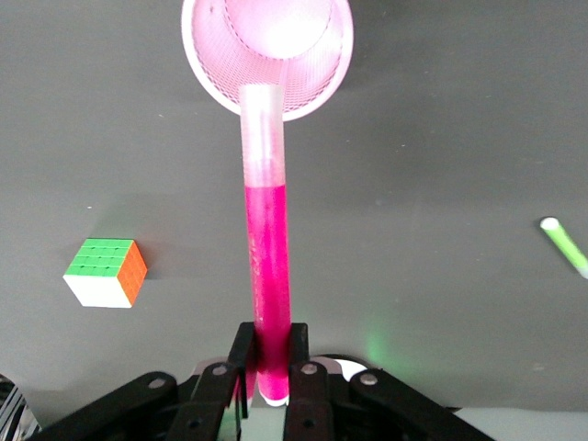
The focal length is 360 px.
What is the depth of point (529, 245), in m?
0.423
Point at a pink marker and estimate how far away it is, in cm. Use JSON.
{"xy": [262, 100], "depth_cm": 11.9}
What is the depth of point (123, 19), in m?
0.271
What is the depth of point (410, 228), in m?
0.409
